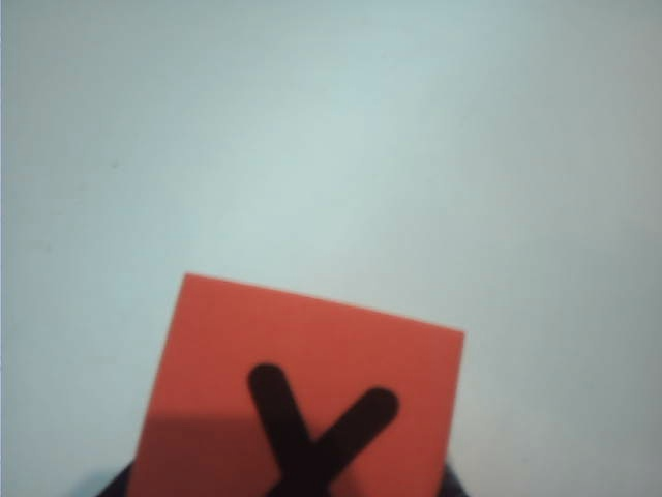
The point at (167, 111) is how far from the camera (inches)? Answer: about 12.1 in
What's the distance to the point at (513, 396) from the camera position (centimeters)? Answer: about 23.9 cm
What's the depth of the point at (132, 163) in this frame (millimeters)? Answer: about 286 mm
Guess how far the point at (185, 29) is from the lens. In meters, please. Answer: about 0.342 m
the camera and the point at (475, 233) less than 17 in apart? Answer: yes
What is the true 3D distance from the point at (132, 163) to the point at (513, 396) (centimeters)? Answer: about 25.3 cm
